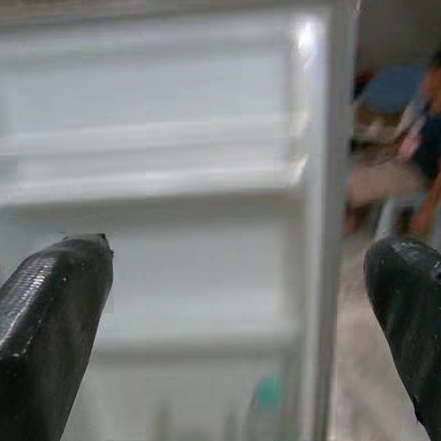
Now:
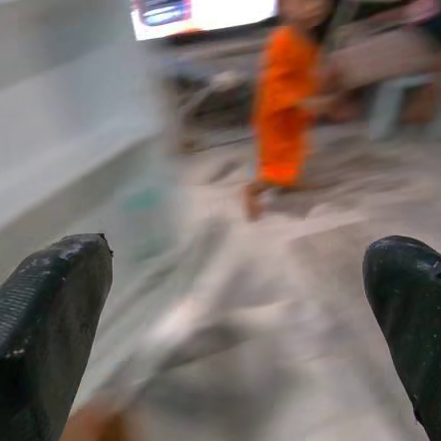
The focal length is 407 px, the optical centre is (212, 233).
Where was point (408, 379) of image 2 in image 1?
on the gripper
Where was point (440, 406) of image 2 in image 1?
on the gripper
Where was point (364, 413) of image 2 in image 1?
out of view
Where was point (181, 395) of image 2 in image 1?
out of view
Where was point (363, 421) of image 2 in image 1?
out of view
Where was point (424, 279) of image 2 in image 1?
on the gripper
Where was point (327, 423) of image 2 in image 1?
out of view
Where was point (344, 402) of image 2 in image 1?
out of view
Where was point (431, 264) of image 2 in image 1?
on the gripper
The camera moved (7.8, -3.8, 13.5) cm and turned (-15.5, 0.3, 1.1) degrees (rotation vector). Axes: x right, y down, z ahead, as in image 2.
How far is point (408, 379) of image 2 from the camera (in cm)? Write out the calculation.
Same point in image 1: it moves with the camera, so can't triangulate
Estimated depth ≈ 8.4 cm
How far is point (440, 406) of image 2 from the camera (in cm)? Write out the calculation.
Same point in image 1: it moves with the camera, so can't triangulate
Estimated depth ≈ 7.3 cm
